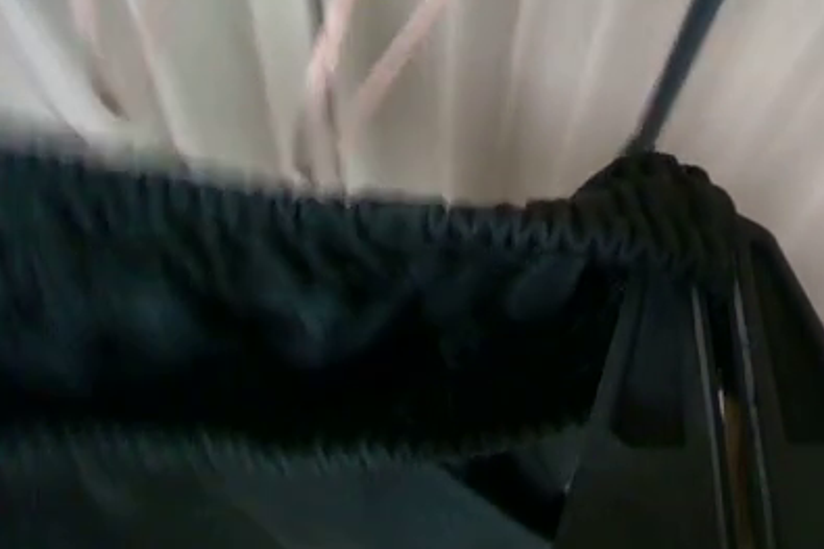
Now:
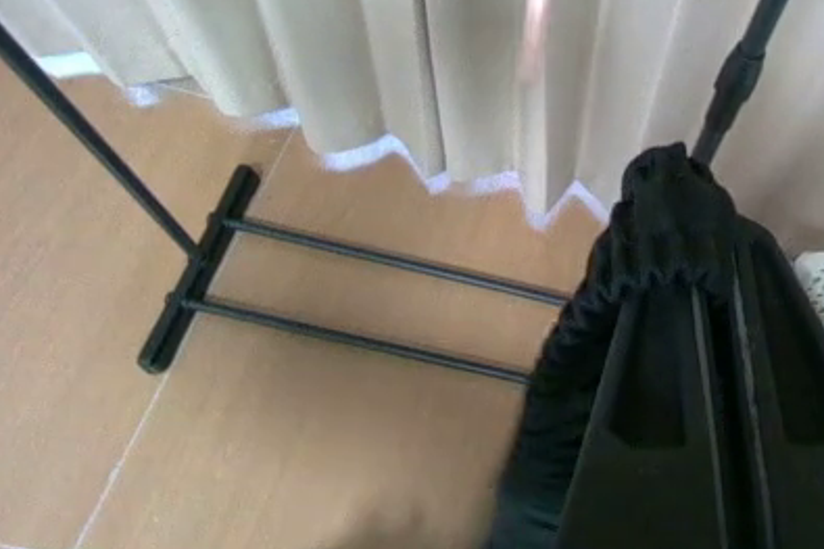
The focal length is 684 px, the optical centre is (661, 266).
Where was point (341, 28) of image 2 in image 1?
[242, 83]
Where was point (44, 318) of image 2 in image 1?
out of view
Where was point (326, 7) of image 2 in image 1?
[227, 62]
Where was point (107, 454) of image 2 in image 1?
out of view
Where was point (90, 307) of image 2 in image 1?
out of view
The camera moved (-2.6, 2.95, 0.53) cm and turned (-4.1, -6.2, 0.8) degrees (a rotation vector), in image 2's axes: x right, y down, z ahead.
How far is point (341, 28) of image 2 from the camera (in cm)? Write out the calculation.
In image 1: (242, 83)
Lens distortion: too large to triangulate
Depth by eye ~ 106.1 cm
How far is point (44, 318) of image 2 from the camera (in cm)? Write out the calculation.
In image 1: out of view, so can't triangulate
Depth by eye ~ 111.1 cm
